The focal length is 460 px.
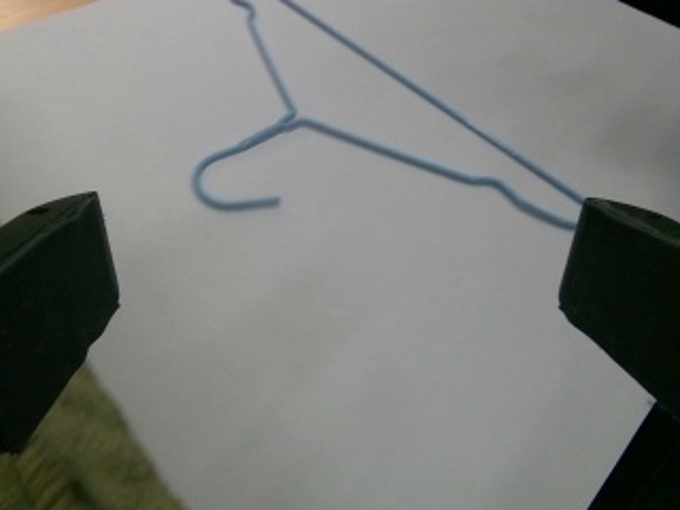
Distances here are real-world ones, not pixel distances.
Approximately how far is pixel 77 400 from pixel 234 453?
7.3 centimetres

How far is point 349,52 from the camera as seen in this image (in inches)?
15.56

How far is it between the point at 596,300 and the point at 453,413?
0.530 feet

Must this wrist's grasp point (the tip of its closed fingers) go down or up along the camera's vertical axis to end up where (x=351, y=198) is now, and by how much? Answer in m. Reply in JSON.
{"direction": "up", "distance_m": 0.032}

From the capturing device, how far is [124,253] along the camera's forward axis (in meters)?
0.254

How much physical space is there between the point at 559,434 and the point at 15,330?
243mm

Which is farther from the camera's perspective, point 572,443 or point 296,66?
point 296,66

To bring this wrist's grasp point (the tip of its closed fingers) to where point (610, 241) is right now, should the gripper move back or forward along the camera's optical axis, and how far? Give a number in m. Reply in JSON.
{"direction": "back", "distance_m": 0.025}

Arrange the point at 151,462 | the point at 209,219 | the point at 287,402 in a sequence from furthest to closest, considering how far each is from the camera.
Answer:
the point at 209,219, the point at 287,402, the point at 151,462

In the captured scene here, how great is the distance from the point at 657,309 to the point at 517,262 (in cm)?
22.5

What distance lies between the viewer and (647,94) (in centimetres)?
41.9

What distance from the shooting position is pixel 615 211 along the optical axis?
8.2cm

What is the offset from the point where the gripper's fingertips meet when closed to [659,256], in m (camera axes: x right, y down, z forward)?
(0.051, 0.005, -0.035)

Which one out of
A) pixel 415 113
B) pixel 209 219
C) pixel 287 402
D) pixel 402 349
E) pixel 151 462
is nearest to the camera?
pixel 151 462

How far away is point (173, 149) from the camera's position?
0.304m

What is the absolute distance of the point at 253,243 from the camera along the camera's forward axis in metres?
0.271

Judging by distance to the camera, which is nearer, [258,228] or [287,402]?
[287,402]

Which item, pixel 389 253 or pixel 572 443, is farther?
pixel 389 253

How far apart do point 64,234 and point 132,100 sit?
0.297 m

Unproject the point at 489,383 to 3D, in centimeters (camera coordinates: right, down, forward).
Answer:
(7.7, 6.6, 24.3)

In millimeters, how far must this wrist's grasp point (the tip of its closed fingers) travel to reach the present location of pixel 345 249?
170

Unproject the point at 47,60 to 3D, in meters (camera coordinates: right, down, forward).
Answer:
(-0.225, -0.150, 0.340)

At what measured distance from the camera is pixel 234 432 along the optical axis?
8.26 inches

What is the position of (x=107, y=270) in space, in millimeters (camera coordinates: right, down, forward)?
(-44, 3, 85)

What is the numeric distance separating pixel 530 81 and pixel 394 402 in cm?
31.5

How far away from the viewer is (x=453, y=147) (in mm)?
343

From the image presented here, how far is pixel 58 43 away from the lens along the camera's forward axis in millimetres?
354
